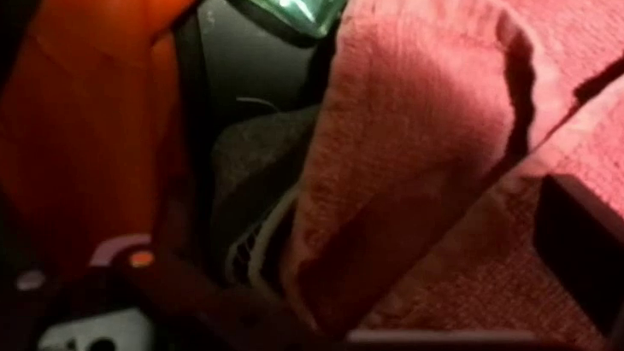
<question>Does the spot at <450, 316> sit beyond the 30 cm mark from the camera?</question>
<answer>No.</answer>
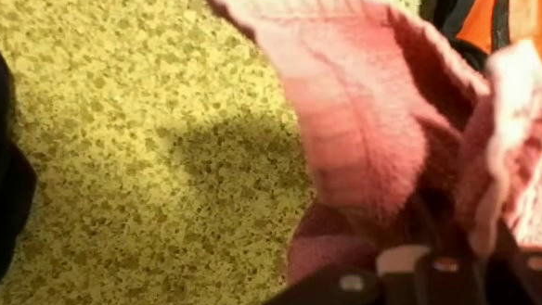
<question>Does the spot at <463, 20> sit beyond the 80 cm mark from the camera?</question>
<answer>No.</answer>
